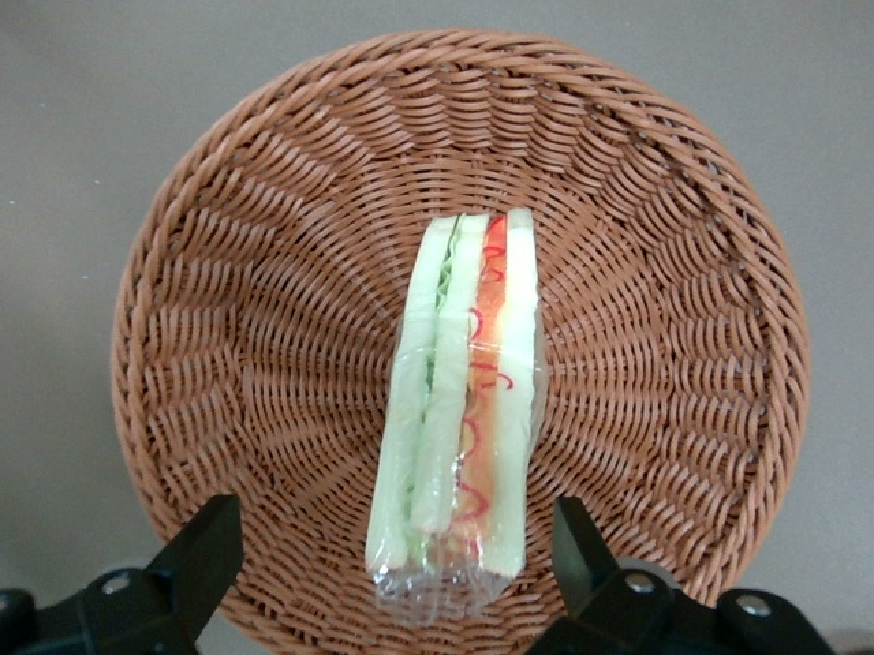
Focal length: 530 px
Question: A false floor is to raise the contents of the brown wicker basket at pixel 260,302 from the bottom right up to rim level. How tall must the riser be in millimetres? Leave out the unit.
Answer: 48

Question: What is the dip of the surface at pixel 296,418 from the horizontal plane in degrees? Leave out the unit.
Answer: 3

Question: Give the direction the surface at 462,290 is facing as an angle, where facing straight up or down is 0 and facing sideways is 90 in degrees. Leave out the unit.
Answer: 44

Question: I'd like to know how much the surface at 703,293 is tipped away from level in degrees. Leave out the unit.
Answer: 63

